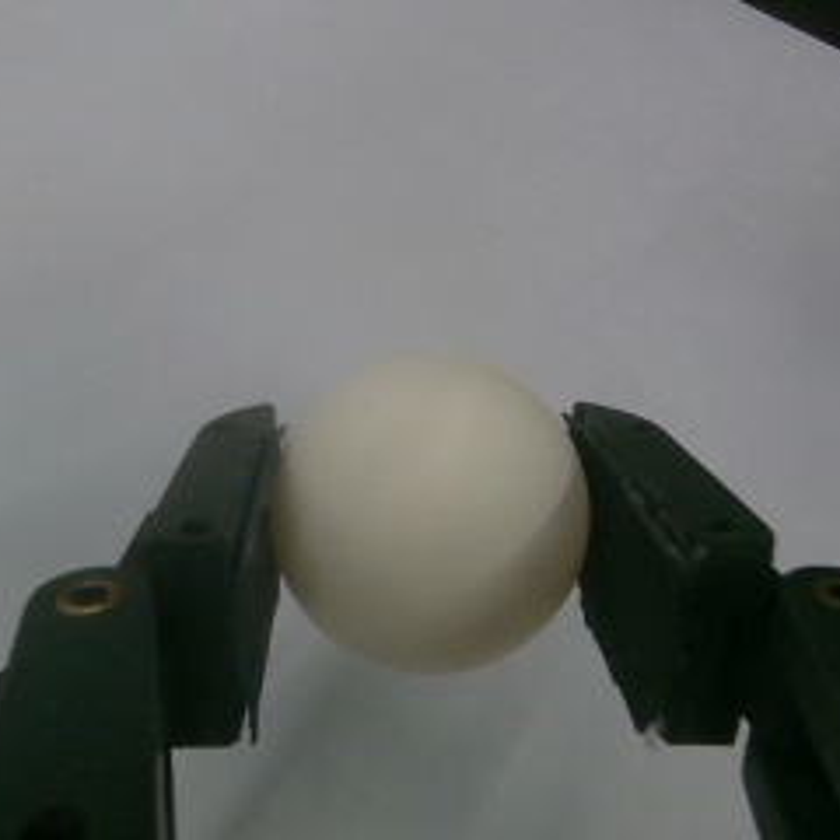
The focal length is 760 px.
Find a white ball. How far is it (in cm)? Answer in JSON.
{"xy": [428, 502], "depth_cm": 7.0}
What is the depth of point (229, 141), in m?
0.23
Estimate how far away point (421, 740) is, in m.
0.14
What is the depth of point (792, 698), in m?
0.06
